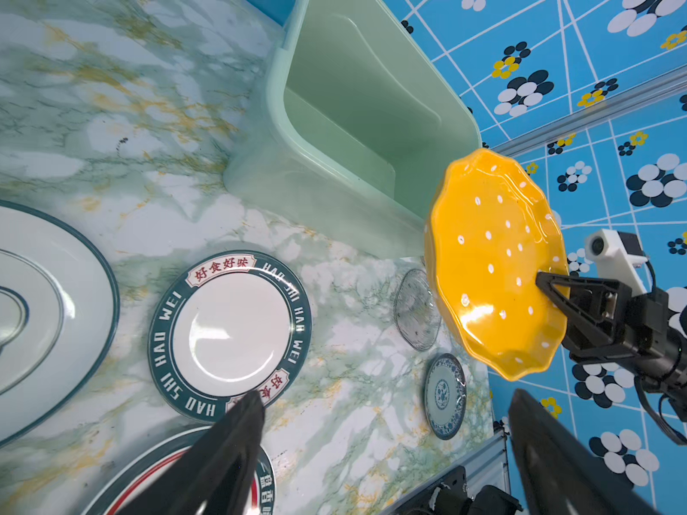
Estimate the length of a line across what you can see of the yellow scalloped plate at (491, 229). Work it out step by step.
Actual span: about 20.2 cm
Opposite edges: (459, 160), (536, 371)
Apparent span = sqrt((536 - 459)^2 + (371 - 160)^2) = 225 px
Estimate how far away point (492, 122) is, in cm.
80.3
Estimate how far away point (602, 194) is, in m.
0.715
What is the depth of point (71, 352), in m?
0.253
